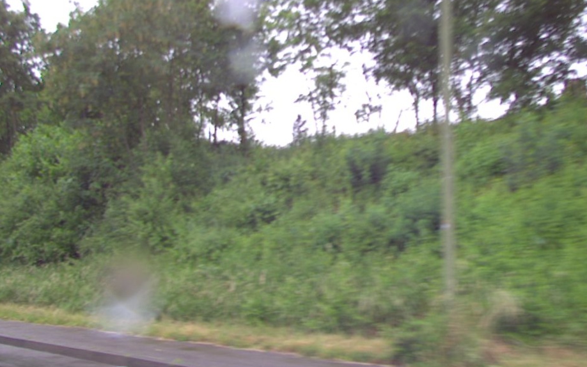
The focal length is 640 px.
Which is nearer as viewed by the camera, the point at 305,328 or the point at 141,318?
the point at 305,328

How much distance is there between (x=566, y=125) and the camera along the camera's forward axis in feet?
42.9

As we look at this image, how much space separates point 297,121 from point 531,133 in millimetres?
10085

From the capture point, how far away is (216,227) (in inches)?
626

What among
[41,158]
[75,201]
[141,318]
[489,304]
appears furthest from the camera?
[41,158]

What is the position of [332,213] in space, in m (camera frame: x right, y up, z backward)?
(0.86, -0.66, -13.98)

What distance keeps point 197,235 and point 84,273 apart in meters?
3.33

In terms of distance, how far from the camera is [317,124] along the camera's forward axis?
23.2m

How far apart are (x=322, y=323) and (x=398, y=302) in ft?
5.68

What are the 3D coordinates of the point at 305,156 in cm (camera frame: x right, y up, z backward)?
(34, 74, -1841)

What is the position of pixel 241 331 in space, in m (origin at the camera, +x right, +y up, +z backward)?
(-0.88, -2.42, -10.58)

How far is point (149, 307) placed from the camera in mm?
12523

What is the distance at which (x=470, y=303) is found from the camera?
7515 millimetres

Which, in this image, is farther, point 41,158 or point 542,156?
point 41,158

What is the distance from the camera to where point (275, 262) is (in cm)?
1238

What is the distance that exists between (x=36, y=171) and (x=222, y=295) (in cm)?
1346

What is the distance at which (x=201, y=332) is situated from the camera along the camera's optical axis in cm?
1096

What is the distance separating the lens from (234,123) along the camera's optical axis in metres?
25.6

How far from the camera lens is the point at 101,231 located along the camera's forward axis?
54.6 feet

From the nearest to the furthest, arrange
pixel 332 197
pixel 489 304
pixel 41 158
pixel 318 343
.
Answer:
pixel 489 304, pixel 318 343, pixel 332 197, pixel 41 158

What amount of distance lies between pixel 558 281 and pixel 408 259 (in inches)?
103

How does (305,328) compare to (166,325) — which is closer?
(305,328)

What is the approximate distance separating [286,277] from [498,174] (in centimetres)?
458
